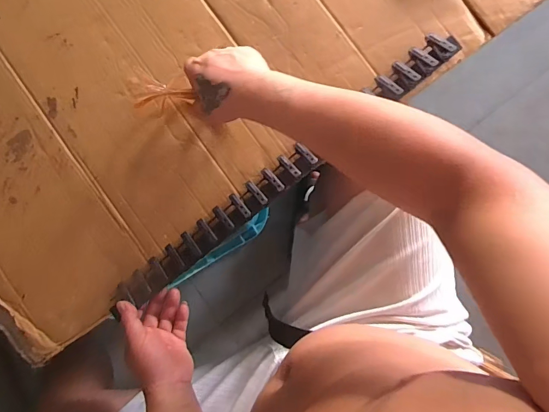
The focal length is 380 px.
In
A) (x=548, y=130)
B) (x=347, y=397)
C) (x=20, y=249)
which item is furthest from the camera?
(x=548, y=130)

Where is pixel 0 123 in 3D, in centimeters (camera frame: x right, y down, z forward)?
(-38.9, -11.7, 50.3)

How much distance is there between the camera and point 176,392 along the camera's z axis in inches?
16.95

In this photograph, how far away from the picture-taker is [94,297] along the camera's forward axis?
1.590ft

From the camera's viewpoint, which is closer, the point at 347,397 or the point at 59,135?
the point at 347,397

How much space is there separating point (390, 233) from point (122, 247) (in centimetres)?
36.5

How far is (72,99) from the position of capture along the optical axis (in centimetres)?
50.9

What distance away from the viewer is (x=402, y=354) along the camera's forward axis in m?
0.41

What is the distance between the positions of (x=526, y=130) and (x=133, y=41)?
2.943 feet

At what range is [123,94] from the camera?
0.51m

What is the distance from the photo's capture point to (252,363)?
1.804ft

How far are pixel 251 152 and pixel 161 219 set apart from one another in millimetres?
154

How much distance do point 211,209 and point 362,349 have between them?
0.826ft

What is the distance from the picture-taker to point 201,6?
519 mm

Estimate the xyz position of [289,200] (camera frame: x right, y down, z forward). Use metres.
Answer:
(0.033, -0.014, 0.908)

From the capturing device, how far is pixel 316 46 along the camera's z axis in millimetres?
520

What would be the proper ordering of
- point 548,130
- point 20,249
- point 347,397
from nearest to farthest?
point 347,397 < point 20,249 < point 548,130

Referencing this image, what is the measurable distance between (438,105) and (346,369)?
70.9 cm

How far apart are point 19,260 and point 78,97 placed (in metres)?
0.24

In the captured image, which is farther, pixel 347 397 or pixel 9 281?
pixel 9 281

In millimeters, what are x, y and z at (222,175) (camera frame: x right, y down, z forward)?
(-73, -43, 515)

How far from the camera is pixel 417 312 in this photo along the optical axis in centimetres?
52.5

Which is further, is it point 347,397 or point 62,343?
point 62,343
